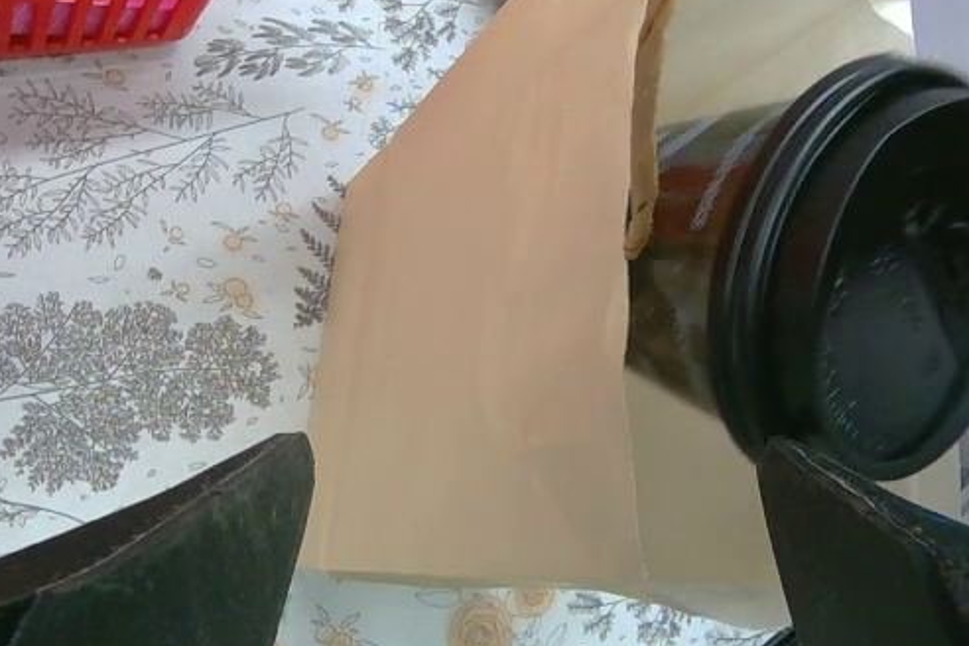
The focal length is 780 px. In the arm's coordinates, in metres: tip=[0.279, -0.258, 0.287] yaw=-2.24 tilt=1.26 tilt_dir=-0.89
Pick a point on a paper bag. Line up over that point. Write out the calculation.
Paper bag: at (491, 452)
Spot straight below the gripper: (220, 545)
Gap right in the image ≈ 0.024 m
Gap up in the image ≈ 0.014 m
Image right, in the arm's axes = (cos(yaw), sin(yaw)) = (cos(-2.24), sin(-2.24)) = (-0.620, -0.784)
Image up, in the arm's axes = (-sin(yaw), cos(yaw)) = (0.784, -0.620)
Move = gap right · image right + gap up · image up = 0.024 · (-0.620, -0.784) + 0.014 · (0.784, -0.620) = (-0.004, -0.027) m
New position = tip + move = (0.279, -0.258) + (-0.004, -0.027) = (0.275, -0.285) m
Length of the move = √((-0.004)² + (-0.027)²) = 0.027 m
Lined up before the move (within 0.02 m)? 0.027 ≥ 0.02, so no
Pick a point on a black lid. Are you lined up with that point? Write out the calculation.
Black lid: at (871, 316)
Spot straight below the gripper: (220, 545)
Gap right in the image ≈ 0.050 m
Gap up in the image ≈ 0.027 m
Image right, in the arm's axes = (cos(yaw), sin(yaw)) = (cos(-2.24), sin(-2.24)) = (-0.620, -0.784)
Image up, in the arm's axes = (-sin(yaw), cos(yaw)) = (0.784, -0.620)
Move = gap right · image right + gap up · image up = 0.050 · (-0.620, -0.784) + 0.027 · (0.784, -0.620) = (-0.010, -0.056) m
New position = tip + move = (0.279, -0.258) + (-0.010, -0.056) = (0.269, -0.314) m
Length of the move = √((-0.010)² + (-0.056)²) = 0.057 m
Lined up (within 0.02 m)? 0.057 ≥ 0.02, so no
